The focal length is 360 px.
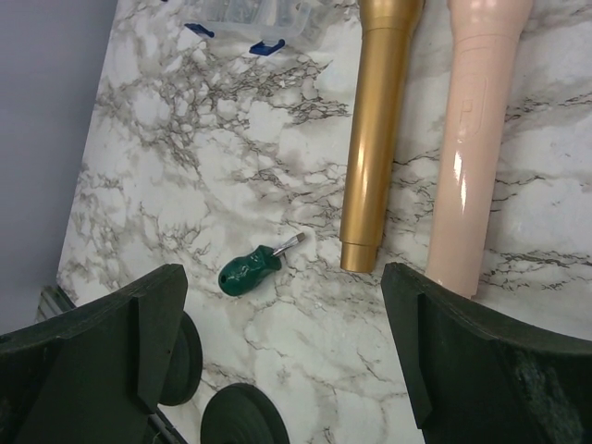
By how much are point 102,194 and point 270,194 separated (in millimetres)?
380

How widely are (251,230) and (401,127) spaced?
6.88 inches

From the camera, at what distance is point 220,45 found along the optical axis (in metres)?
0.428

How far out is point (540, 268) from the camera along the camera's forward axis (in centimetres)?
21.1

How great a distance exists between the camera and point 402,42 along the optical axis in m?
0.253

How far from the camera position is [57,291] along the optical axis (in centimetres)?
67.5

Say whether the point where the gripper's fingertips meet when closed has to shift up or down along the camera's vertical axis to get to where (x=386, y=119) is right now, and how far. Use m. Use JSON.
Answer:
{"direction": "up", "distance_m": 0.093}

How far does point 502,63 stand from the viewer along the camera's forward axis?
0.207 meters

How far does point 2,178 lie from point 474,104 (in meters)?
0.733

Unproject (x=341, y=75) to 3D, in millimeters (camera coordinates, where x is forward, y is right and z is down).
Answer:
(314, 38, -129)

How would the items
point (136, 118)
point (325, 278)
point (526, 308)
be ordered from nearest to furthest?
1. point (526, 308)
2. point (325, 278)
3. point (136, 118)

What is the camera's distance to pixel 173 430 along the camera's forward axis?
0.416 metres

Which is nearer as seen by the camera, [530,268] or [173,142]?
[530,268]

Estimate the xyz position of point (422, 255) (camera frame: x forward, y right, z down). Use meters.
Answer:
(0.256, 0.088, 0.022)

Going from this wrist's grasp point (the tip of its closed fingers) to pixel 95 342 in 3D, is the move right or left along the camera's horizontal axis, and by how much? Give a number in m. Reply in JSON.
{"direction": "left", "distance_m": 0.041}

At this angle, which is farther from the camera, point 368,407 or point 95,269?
point 95,269

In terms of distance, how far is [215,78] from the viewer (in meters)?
0.428

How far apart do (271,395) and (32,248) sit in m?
0.602

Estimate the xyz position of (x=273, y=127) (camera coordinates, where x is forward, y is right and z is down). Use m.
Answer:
(0.360, -0.025, -0.096)

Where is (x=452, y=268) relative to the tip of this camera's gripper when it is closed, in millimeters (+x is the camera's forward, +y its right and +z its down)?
(67, 98, 7)

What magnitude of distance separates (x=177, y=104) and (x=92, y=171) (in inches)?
10.06

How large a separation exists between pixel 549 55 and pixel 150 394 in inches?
10.80

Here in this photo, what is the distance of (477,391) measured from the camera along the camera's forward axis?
0.072 meters

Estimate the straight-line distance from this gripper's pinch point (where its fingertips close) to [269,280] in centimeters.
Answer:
19.9

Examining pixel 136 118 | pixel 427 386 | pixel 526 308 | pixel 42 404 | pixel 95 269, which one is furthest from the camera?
pixel 95 269

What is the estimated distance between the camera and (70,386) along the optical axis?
75mm

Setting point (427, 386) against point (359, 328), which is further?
point (359, 328)
